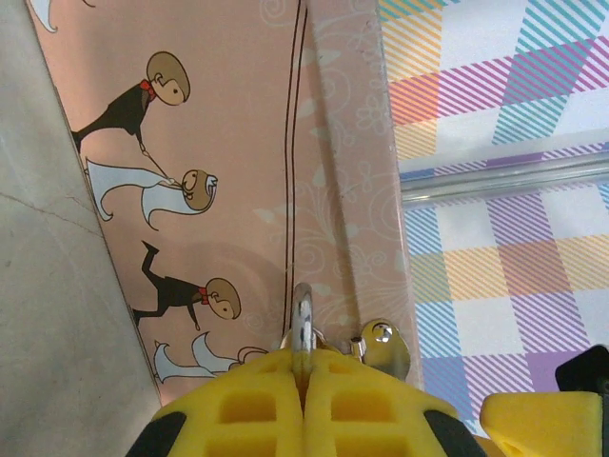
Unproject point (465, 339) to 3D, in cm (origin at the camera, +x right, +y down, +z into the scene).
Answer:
(26.1, 17.2, 58.1)

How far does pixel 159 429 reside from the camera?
0.058m

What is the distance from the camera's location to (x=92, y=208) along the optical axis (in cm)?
10.7

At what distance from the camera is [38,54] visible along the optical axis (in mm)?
98

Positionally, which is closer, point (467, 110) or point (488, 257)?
point (467, 110)

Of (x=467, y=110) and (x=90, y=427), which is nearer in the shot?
(x=90, y=427)

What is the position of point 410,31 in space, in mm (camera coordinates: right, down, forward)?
(129, -228, 427)

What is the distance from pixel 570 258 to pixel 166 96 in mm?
688

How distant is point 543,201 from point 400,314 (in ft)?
2.228

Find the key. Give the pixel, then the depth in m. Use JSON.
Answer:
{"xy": [303, 315], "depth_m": 0.086}

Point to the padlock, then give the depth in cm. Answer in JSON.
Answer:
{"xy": [383, 346], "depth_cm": 9.9}

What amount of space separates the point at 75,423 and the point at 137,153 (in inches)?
2.79

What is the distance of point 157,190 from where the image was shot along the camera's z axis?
0.102m

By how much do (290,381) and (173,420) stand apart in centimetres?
2.3

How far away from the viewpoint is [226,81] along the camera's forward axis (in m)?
0.088

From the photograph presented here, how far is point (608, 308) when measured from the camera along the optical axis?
1.794ft

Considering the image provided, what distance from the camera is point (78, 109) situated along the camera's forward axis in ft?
0.333

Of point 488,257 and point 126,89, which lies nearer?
point 126,89

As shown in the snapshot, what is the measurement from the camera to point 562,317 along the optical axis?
1.830 feet
